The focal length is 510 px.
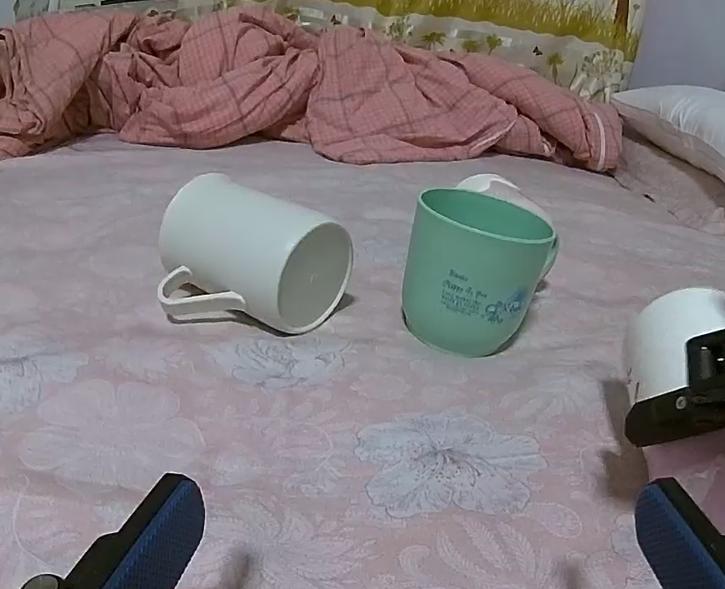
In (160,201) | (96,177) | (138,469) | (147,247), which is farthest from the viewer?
(96,177)

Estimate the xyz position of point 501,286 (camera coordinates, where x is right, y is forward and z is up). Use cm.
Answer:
(8.0, 29.1, 0.5)

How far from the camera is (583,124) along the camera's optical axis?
40.70 inches

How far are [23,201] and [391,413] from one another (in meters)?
0.553

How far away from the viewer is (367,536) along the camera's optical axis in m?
0.168

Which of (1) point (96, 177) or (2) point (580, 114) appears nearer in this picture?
(1) point (96, 177)

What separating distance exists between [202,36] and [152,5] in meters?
0.476

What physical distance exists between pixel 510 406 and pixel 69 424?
0.713 ft

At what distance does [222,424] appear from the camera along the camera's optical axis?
0.222m

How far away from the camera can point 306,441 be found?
21.8 centimetres

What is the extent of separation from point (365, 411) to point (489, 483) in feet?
0.233

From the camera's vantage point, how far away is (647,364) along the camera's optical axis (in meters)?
0.196

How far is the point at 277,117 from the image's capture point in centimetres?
93.0

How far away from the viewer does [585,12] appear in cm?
104.8

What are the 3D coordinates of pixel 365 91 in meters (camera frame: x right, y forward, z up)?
(-0.001, 0.968, 0.405)

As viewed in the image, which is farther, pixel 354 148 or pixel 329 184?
pixel 354 148

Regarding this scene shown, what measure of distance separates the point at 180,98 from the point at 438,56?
22.57 inches

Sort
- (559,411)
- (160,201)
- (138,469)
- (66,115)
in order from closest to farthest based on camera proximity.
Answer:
(138,469)
(559,411)
(160,201)
(66,115)

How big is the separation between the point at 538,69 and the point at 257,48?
690mm

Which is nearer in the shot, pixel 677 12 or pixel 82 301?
pixel 82 301

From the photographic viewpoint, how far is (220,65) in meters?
0.903

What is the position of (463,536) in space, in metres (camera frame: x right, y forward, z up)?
(0.036, 0.169, -0.088)

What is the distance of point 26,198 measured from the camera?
53.7 centimetres
